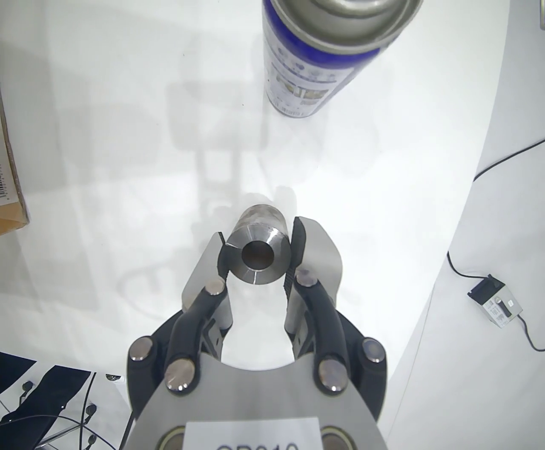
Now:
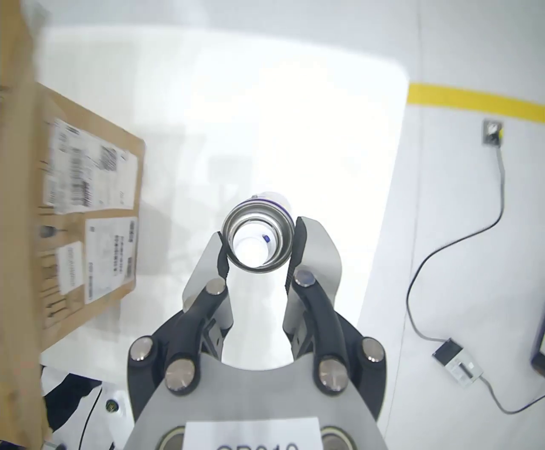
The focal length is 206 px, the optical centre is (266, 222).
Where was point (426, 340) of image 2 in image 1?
[463, 277]
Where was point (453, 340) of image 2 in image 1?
[493, 277]
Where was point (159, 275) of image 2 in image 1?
[62, 198]
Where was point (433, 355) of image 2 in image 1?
[469, 294]
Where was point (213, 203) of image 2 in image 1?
[125, 21]
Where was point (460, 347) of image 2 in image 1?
[502, 284]
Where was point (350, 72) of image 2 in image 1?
out of view
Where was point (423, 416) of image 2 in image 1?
[453, 356]
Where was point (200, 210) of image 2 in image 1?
[101, 44]
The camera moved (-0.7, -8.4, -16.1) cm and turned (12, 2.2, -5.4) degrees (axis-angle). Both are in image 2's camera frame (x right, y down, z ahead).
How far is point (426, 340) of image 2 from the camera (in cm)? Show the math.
Match in image 1: (463, 277)
Lens distortion: too large to triangulate
Estimated depth ≈ 89.4 cm
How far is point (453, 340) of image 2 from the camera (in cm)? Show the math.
Match in image 1: (493, 277)
Lens distortion: too large to triangulate
Estimated depth ≈ 87.3 cm
